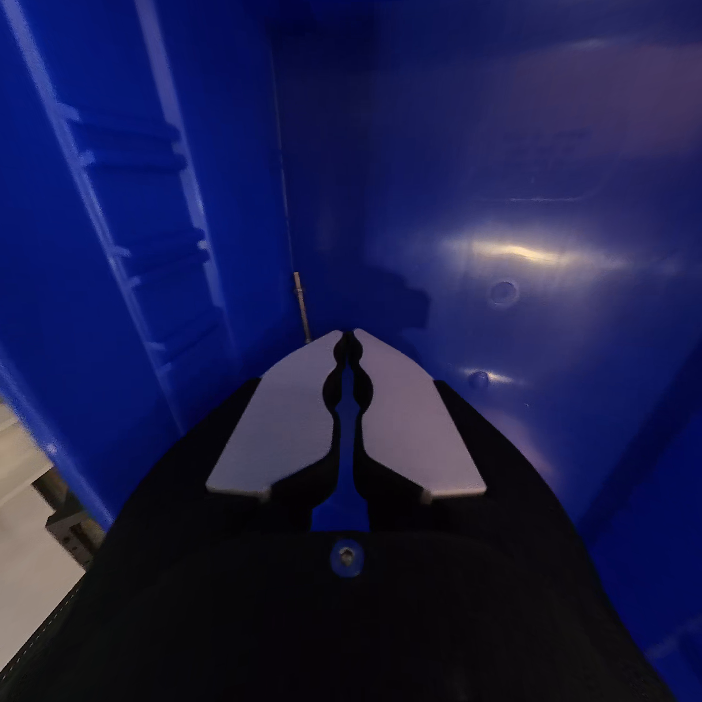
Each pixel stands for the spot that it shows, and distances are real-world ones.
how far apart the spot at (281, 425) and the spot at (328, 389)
0.021 m

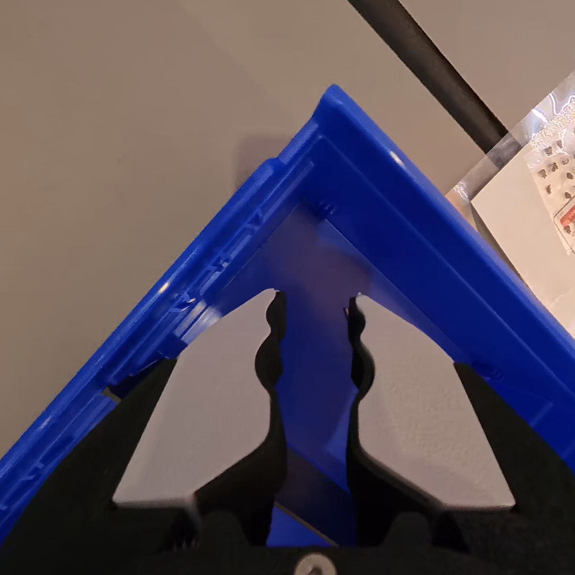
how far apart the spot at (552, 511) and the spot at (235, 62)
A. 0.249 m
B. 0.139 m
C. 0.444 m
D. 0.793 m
A. 0.249 m

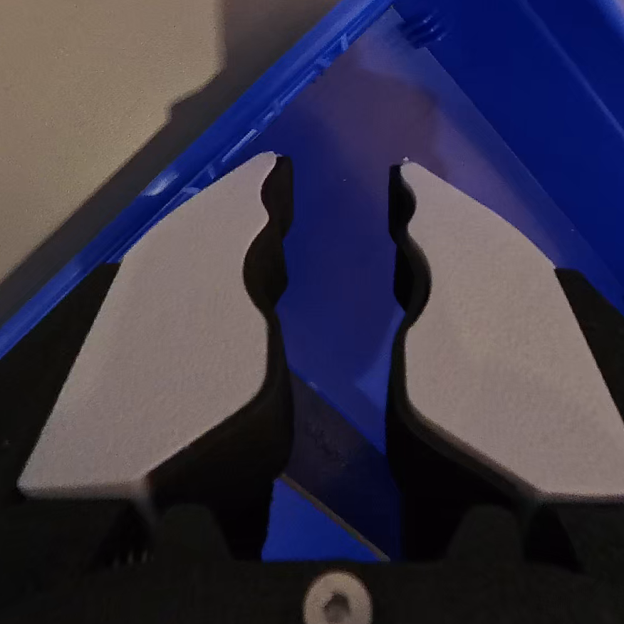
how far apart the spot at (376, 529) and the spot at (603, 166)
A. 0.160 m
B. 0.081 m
A. 0.160 m

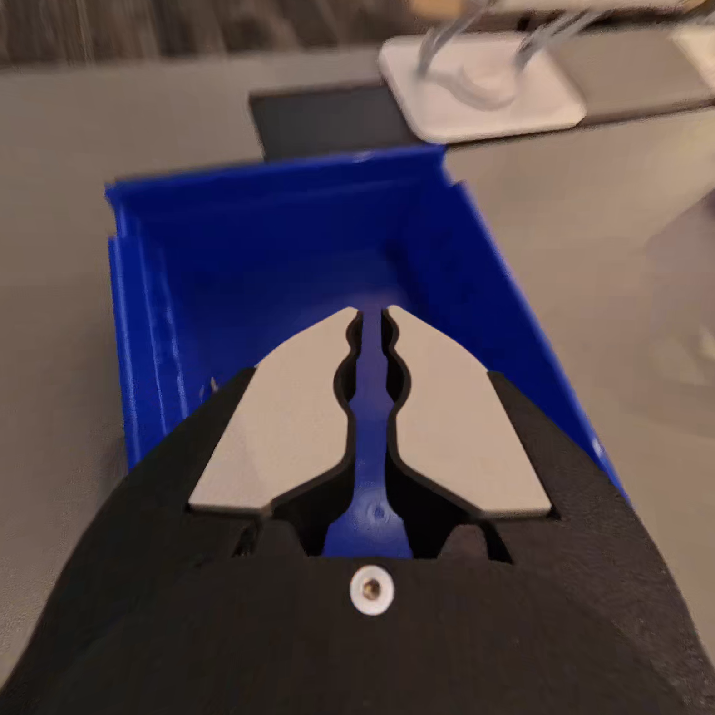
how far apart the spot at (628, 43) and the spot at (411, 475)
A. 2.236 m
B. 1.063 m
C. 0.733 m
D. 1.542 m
C. 0.733 m

